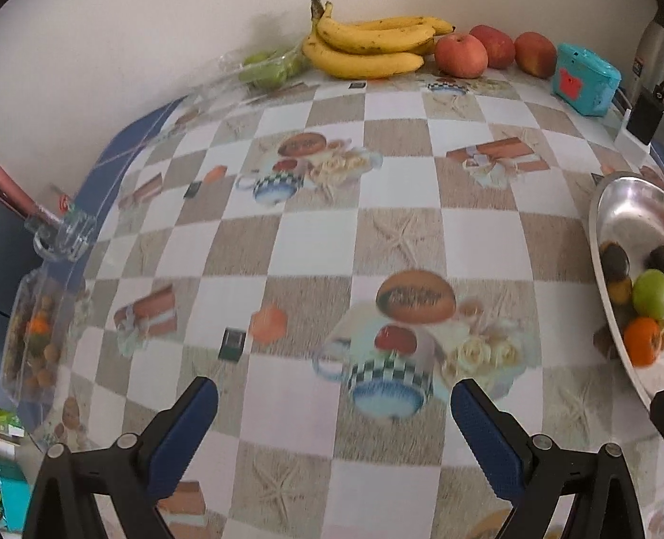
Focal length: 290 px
Question: depth of the spot at (366, 67) relative to the spot at (503, 399), how much more
(in m)
Answer: 0.173 m farther.

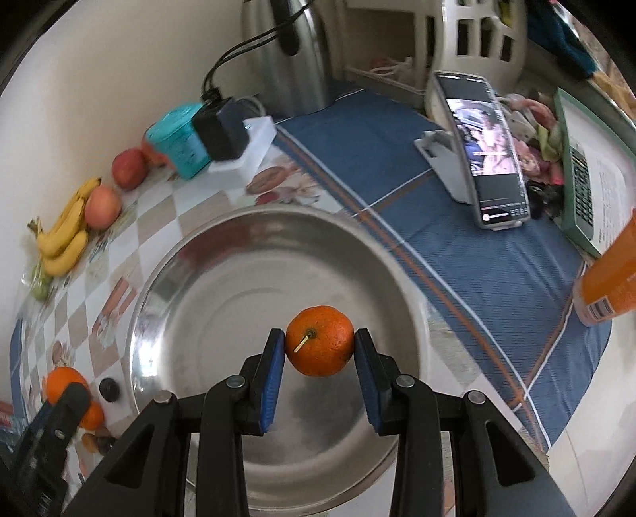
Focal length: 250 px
Question: depth of the spot at (113, 227) relative to the spot at (336, 245), how much more
(in m)
Answer: 0.101 m farther.

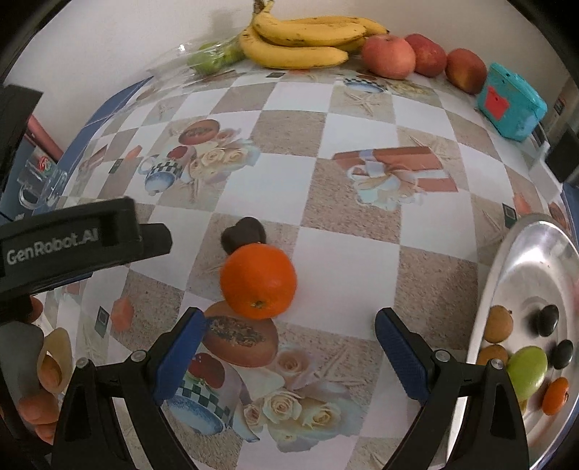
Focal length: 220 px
Question: depth of the spot at (406, 115) relative to the spot at (338, 242), how much more
(in m)
Answer: 0.034 m farther.

